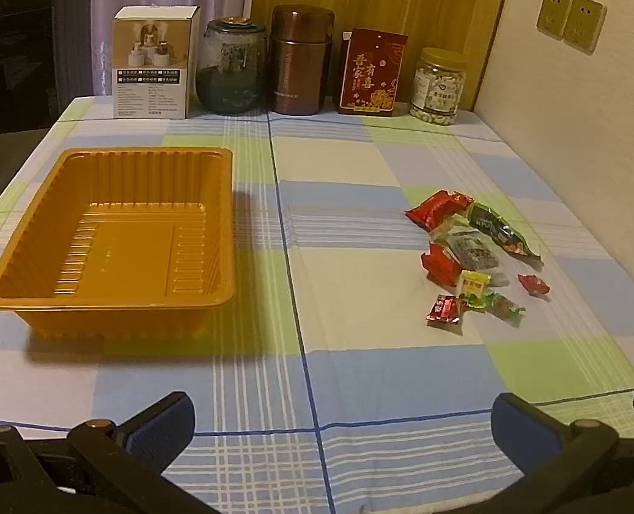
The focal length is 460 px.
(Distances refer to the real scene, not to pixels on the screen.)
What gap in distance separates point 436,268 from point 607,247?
338 millimetres

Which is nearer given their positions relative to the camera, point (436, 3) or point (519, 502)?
point (519, 502)

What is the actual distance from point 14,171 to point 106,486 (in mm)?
1144

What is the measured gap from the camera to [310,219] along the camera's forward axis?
55.2cm

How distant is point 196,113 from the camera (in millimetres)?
772

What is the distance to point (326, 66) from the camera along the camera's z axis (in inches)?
30.86

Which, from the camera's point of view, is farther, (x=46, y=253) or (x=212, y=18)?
(x=212, y=18)

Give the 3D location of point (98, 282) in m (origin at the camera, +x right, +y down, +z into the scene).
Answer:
(-0.219, 0.022, 0.421)

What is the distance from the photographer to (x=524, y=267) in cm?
52.6

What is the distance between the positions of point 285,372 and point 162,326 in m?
0.109

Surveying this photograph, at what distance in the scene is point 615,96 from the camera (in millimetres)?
553

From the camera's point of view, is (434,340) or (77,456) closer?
(77,456)

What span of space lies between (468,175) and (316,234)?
1.039 feet

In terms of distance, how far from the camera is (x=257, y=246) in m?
0.502

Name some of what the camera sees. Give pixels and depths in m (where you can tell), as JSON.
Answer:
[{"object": "white box", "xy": [154, 61], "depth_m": 0.675}, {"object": "red card box", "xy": [372, 74], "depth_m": 0.793}, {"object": "empty orange plastic tray", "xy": [44, 290]}, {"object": "brown flask", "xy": [301, 60], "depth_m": 0.752}, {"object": "glass jar", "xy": [231, 65]}]

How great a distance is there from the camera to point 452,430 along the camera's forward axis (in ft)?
1.107

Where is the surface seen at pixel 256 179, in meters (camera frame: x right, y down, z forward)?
(-0.083, -0.106, 0.617)

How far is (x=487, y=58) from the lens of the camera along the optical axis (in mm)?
892
